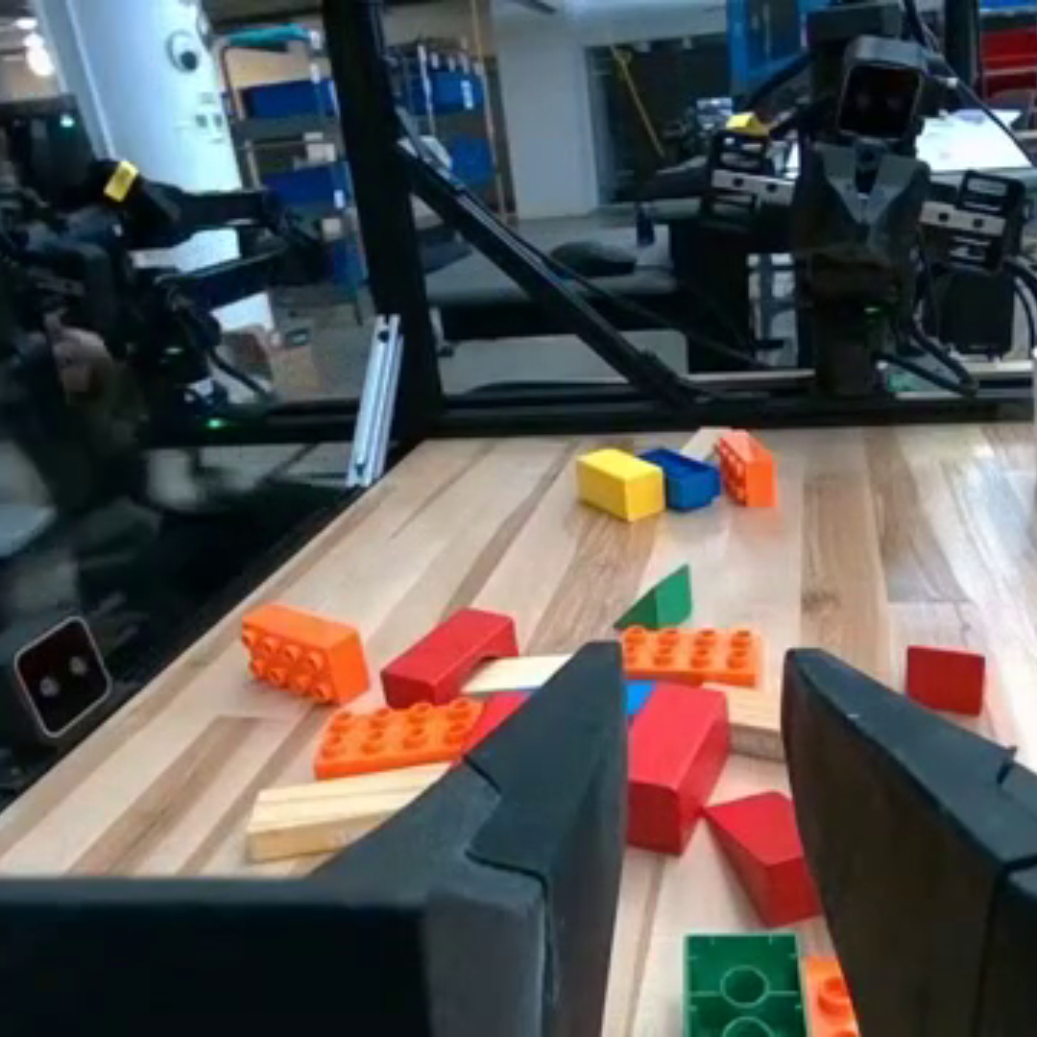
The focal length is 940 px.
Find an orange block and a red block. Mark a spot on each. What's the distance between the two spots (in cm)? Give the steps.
Orange block: at (306, 646), depth ≈ 42.7 cm
Red block: at (473, 638), depth ≈ 42.1 cm
Gap across the image ≈ 7.8 cm
Depth gap = 42.7 - 42.1 = 0.6 cm
Distance = √(gap across the image² + depth gap²) = √(7.8² + 0.6²) = 7.8 cm
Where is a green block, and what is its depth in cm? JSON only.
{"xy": [663, 606], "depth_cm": 45.9}
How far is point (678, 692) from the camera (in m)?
0.36
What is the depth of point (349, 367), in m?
0.91
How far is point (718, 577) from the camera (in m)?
0.52
